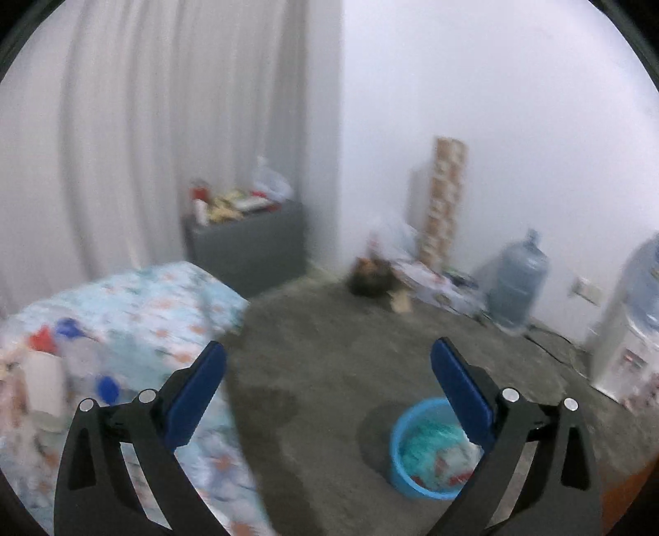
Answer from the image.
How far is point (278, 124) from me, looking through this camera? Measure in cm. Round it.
121

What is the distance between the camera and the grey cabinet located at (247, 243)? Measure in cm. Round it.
107

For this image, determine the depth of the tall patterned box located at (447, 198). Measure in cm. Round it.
110

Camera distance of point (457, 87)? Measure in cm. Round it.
94

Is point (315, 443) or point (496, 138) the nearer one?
point (315, 443)

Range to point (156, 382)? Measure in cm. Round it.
22

